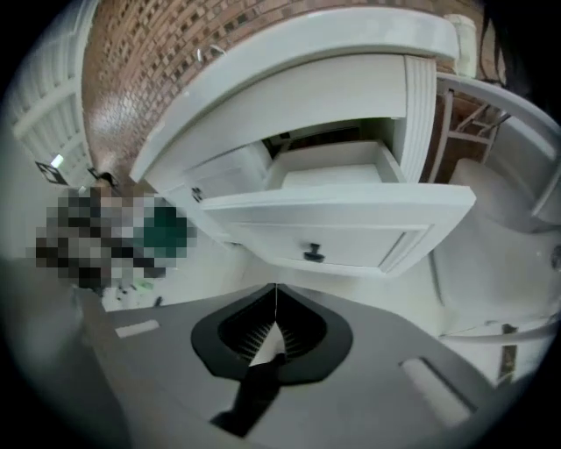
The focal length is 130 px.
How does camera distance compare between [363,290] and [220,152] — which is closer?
[220,152]

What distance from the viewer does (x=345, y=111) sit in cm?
16.1

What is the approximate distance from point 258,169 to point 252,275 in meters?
0.672

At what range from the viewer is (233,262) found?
90.2 cm

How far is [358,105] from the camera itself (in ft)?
0.481

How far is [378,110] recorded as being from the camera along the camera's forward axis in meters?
0.139

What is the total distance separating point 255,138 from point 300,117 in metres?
0.101

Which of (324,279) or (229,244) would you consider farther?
(229,244)

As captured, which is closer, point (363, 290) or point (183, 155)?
point (183, 155)

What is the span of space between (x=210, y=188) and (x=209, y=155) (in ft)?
0.475

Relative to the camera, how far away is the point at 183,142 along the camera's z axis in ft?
0.943

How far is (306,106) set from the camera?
175 mm

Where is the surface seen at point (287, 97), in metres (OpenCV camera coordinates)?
(0.011, -0.197, 0.170)

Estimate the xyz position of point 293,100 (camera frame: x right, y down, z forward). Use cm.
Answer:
(2.1, -19.3, 17.2)

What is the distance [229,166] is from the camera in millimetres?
330

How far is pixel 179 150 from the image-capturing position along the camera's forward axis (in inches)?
12.38

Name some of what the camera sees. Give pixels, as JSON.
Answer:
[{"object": "drawer", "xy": [337, 223]}]

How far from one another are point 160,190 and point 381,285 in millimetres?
1191
